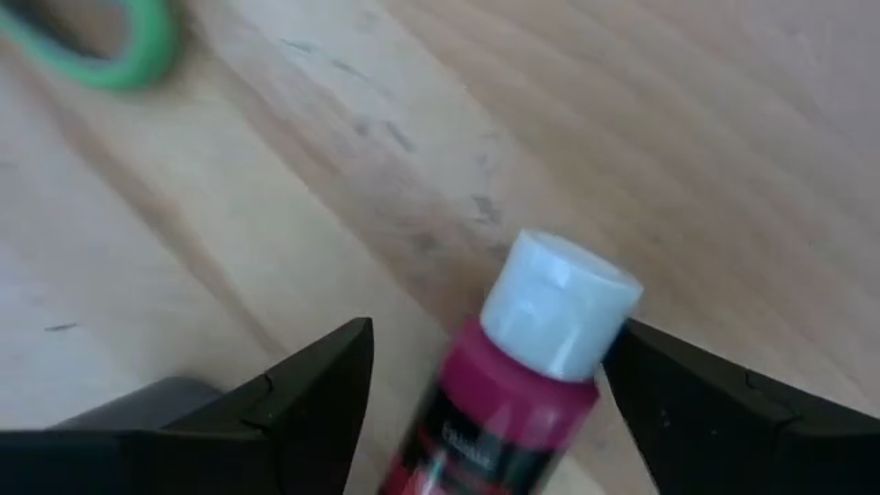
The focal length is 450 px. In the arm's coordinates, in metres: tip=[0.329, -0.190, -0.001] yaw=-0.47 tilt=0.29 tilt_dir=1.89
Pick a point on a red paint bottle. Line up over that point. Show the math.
Red paint bottle: pixel (516, 378)
Going straight down, the gripper lands at: (484, 329)
Gap right in the image ~ 0.009 m
Gap up in the image ~ -0.003 m
Image right, in the arm's axes = (cos(yaw), sin(yaw)) = (cos(-0.47), sin(-0.47)) = (0.892, -0.453)
Image up, in the arm's axes = (-sin(yaw), cos(yaw)) = (0.453, 0.892)
Move = gap right * image right + gap up * image up = 0.009 * (0.892, -0.453) + (-0.003) * (0.453, 0.892) = (0.007, -0.007) m
Goal = tip + move = (0.329, -0.190) + (0.007, -0.007) = (0.336, -0.197) m
Distance to move = sqrt(0.007**2 + (-0.007)**2) = 0.010 m
Lined up to begin with (within 0.02 m)? 0.010 < 0.02, so yes
